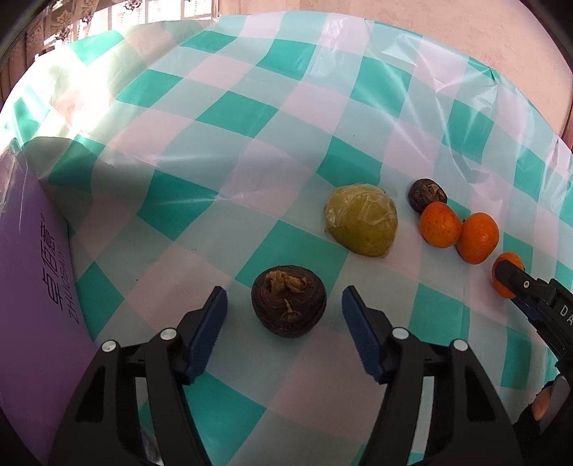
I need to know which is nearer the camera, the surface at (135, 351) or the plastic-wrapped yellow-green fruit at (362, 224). surface at (135, 351)
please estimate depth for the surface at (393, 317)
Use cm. 12.1
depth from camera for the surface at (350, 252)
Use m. 0.150
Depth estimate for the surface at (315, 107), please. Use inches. 7.7
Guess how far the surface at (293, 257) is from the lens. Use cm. 14.6
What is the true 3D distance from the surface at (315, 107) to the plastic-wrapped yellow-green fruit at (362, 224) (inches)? 5.4
